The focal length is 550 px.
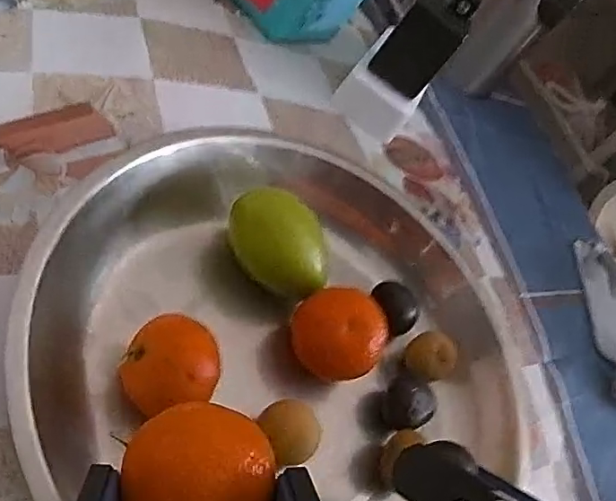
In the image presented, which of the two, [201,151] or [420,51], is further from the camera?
[420,51]

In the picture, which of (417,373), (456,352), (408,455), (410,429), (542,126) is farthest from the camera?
(542,126)

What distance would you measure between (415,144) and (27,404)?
322 millimetres

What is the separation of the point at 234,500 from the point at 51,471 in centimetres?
7.2

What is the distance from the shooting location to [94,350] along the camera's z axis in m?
0.19

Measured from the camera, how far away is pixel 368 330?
0.22 meters

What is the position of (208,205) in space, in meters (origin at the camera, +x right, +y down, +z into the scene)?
(-0.045, -0.021, 0.250)

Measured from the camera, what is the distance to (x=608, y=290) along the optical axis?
44.1 centimetres

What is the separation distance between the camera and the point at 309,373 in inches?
9.46

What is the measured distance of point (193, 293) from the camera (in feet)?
0.76

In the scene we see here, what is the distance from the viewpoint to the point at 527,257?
1.294ft

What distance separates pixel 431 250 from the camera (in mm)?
288

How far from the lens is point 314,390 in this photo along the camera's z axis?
23.7 cm

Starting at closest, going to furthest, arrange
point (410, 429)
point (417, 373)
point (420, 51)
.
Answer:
point (410, 429) < point (417, 373) < point (420, 51)

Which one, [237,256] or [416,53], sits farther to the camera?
[416,53]

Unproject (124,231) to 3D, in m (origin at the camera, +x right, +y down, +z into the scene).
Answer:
(-0.074, -0.009, 0.216)

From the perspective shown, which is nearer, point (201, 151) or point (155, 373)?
point (155, 373)

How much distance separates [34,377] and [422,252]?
20.4 cm

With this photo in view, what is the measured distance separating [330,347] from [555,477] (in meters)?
0.19

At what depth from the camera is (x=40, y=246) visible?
172 millimetres

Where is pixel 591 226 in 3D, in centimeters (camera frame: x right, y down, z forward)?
(28.7, -3.3, 50.5)

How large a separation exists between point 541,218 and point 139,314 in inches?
14.13

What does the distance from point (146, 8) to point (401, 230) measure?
8.43 inches
